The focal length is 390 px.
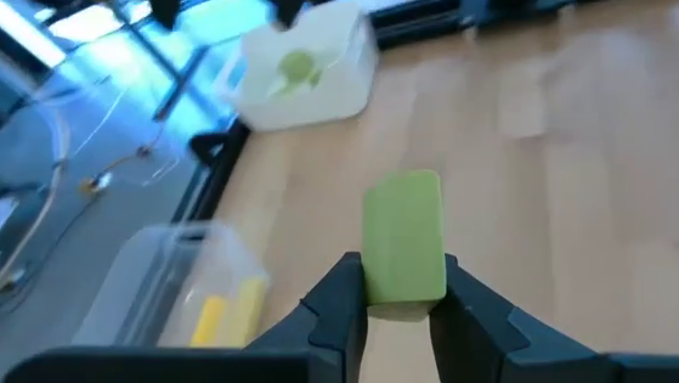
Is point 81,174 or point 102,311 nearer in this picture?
point 102,311

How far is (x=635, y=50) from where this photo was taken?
15.49 inches

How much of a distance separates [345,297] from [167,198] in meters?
2.273

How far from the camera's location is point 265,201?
0.503 metres

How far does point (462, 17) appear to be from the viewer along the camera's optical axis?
50.6cm

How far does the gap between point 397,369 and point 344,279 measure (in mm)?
251

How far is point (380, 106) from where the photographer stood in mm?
520

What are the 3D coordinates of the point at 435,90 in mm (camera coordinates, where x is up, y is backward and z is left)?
(126, -492, -121)

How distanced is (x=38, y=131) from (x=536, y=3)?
430.6 cm

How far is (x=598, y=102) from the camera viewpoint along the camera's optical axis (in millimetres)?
373

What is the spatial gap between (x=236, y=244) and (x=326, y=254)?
0.297 feet

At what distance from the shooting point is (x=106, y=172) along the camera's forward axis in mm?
2675

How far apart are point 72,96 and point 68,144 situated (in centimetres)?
90.0

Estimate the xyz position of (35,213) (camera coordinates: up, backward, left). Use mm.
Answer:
(-152, -2765, 2071)

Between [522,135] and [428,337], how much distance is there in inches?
8.79

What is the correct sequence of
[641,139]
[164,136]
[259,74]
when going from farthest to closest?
[164,136] > [259,74] > [641,139]

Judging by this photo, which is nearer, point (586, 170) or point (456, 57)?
point (586, 170)

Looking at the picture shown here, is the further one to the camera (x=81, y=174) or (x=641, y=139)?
(x=81, y=174)

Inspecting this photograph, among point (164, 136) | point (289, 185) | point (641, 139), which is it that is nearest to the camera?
point (641, 139)

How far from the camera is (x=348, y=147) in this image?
496mm

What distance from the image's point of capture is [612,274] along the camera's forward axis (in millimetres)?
273

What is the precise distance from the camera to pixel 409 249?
0.092 m

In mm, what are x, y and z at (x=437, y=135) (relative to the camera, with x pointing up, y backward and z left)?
(63, -441, -111)
